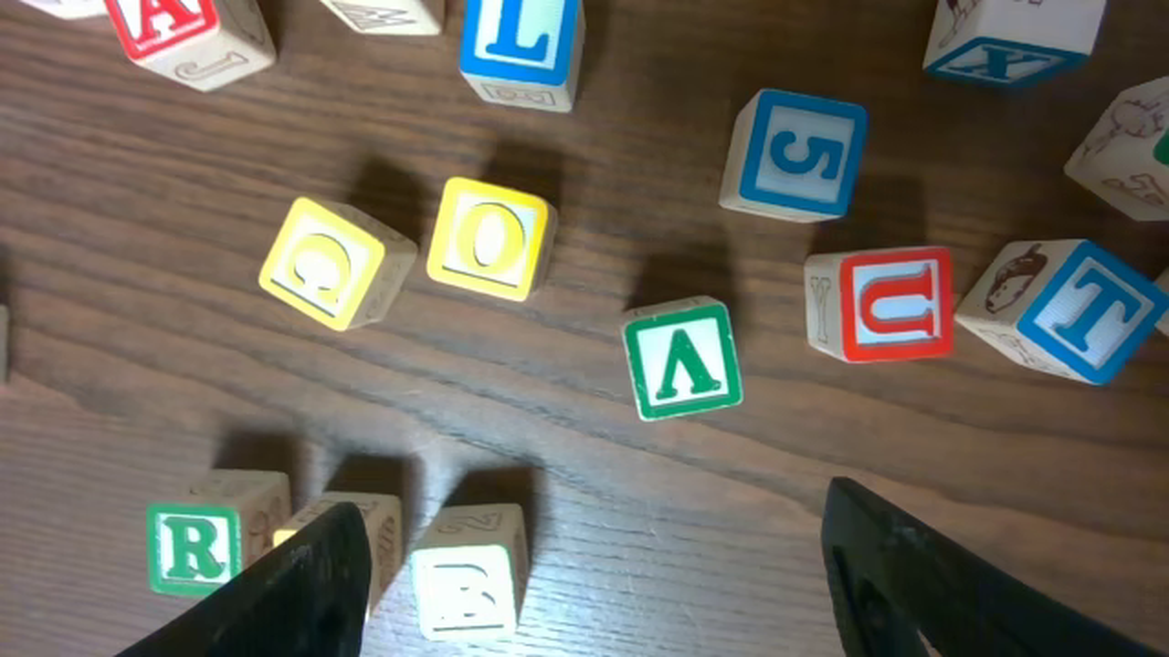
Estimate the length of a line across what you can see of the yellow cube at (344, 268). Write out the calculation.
True size ≈ 3.8 cm
Edges: (279, 233), (395, 296)
Apparent size = √((395 - 279)² + (296 - 233)²) = 132 px
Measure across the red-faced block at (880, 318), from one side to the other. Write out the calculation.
True size ≈ 3.1 cm
Edges: (876, 250), (883, 361)
Apparent size = √((883 - 876)² + (361 - 250)²) = 111 px
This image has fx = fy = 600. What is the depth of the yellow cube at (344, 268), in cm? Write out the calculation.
Depth = focal length · true size / apparent size = 600 · 3.8 / 132 = 17.3 cm
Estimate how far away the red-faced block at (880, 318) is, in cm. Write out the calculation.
Depth = focal length · true size / apparent size = 600 · 3.1 / 111 = 16.8 cm
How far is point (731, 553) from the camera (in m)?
0.203
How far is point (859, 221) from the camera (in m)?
0.188
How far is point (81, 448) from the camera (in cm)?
21.2
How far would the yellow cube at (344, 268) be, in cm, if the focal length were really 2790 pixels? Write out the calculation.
Depth = focal length · true size / apparent size = 2790 · 3.8 / 132 = 80.3 cm
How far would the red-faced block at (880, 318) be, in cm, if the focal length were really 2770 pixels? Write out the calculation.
Depth = focal length · true size / apparent size = 2770 · 3.1 / 111 = 77.4 cm
